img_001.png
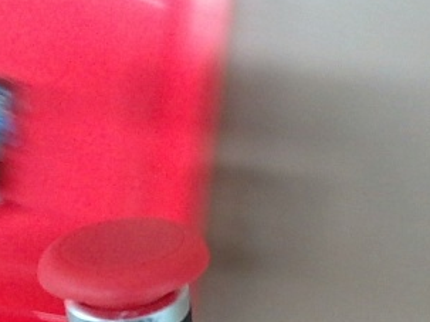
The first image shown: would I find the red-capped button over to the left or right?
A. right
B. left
B.
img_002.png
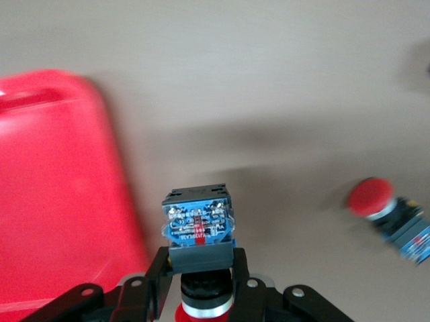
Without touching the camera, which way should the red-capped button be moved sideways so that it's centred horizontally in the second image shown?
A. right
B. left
B.
